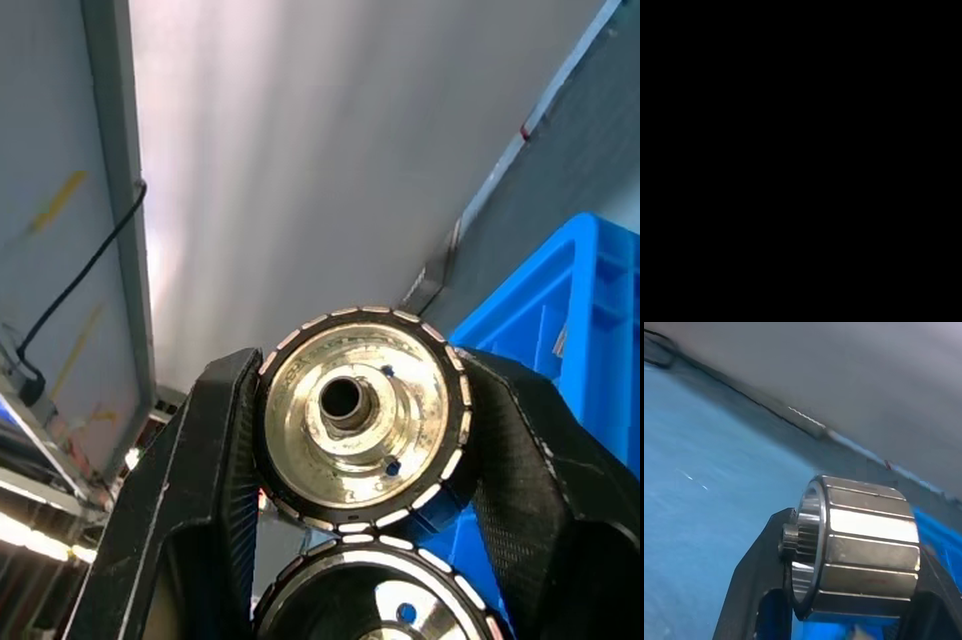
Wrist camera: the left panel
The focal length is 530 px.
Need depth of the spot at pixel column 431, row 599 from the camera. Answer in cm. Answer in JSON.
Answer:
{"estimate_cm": 6.9}
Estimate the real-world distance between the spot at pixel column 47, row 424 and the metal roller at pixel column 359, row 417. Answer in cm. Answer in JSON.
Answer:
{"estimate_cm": 71.8}
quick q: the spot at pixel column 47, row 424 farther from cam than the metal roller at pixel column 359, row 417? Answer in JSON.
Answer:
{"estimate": true}
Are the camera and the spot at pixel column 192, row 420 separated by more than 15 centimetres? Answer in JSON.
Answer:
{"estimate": false}
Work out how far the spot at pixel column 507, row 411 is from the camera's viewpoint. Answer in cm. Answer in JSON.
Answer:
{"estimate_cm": 7.6}
